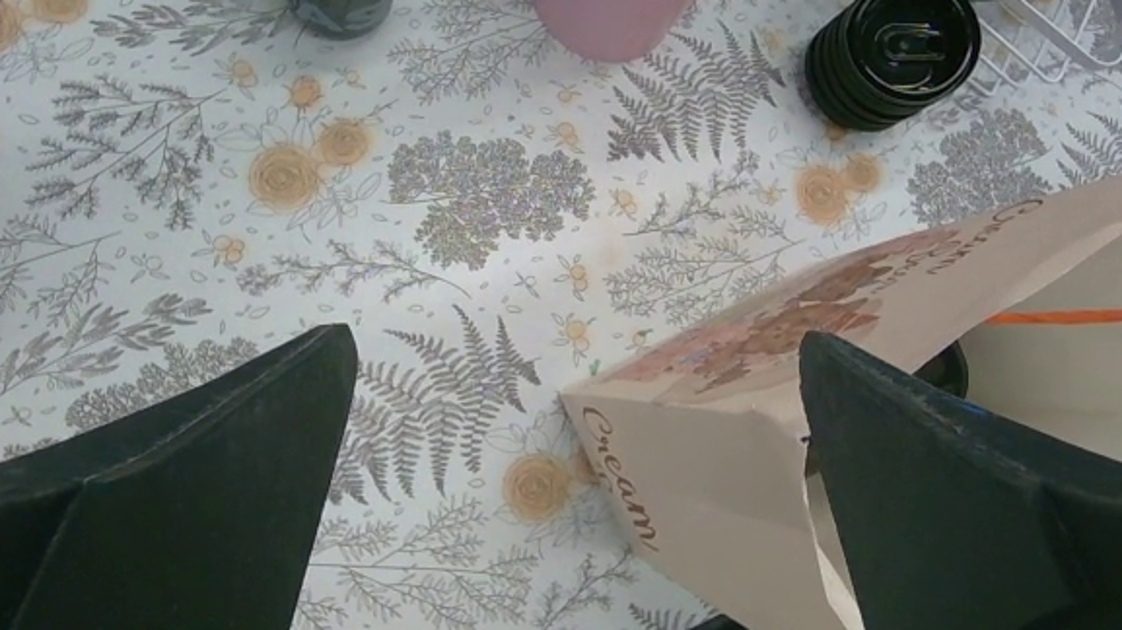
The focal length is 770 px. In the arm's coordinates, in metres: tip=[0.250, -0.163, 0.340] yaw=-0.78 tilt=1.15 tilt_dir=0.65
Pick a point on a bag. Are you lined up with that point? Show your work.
Bag: pixel (1078, 294)
Where the gripper would land if it went straight down: (408, 414)
Gap right in the image ≈ 0.292 m
Gap up in the image ≈ 0.054 m
Image right, in the arm's axes = (cos(yaw), sin(yaw)) = (cos(-0.78), sin(-0.78)) = (0.711, -0.703)
Image up, in the arm's axes = (-sin(yaw), cos(yaw)) = (0.703, 0.711)
Move = gap right * image right + gap up * image up = 0.292 * (0.711, -0.703) + 0.054 * (0.703, 0.711) = (0.246, -0.167) m
Goal = tip + move = (0.250, -0.163) + (0.246, -0.167) = (0.496, -0.330) m
Distance to move = sqrt(0.246^2 + (-0.167)^2) = 0.297 m
Lined up (within 0.02 m)? 0.297 >= 0.02, so no
